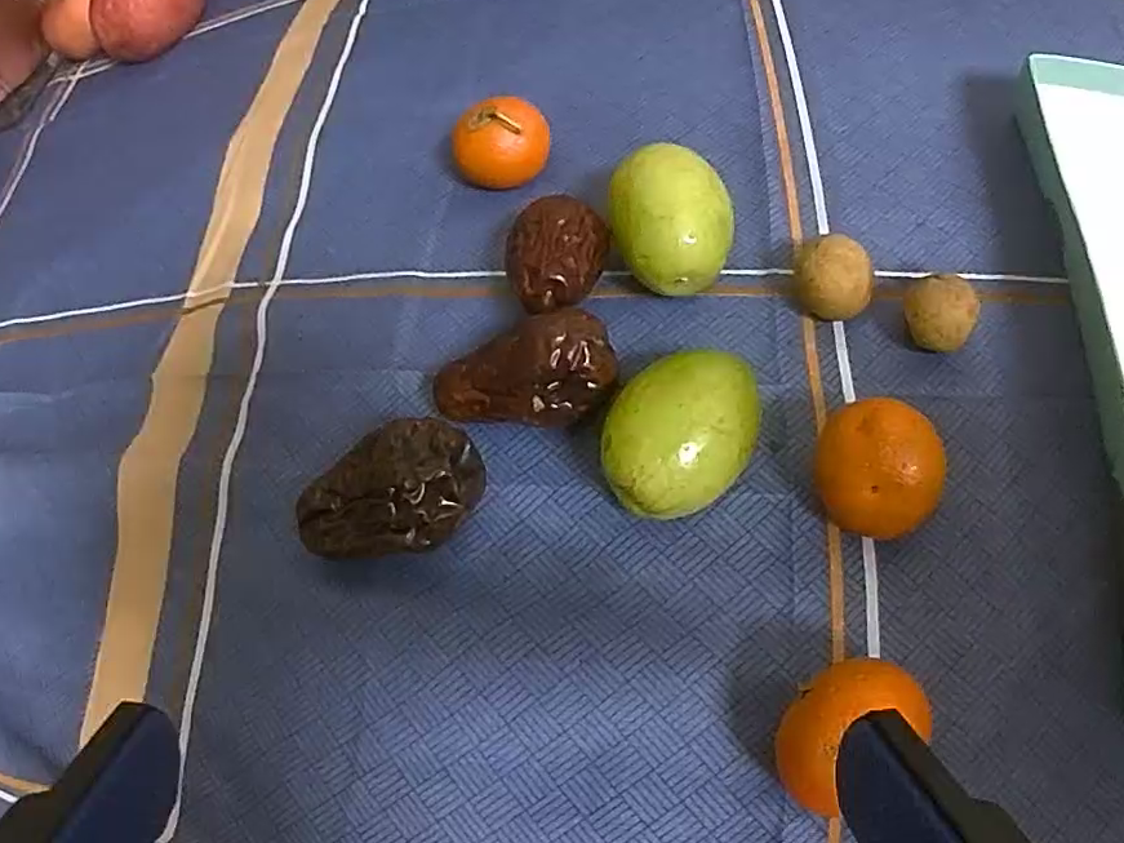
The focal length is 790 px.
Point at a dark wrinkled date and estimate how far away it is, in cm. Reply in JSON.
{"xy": [412, 479], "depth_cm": 21.1}
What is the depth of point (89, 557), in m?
0.262
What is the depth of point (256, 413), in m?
0.267
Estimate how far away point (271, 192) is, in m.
0.314
